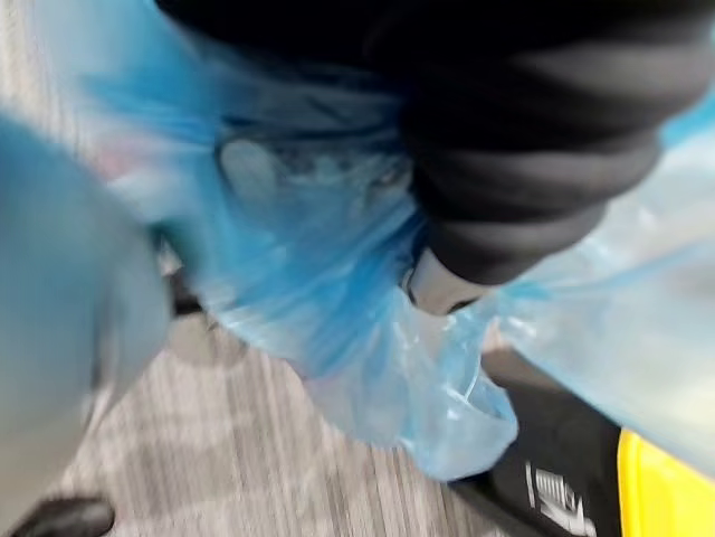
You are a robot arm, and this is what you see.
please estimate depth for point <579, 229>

5.9 cm.

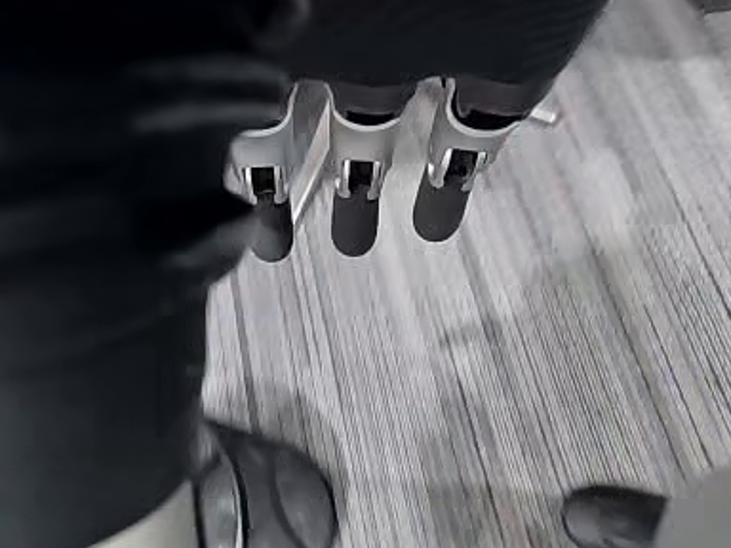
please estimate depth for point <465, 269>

64.8 cm.

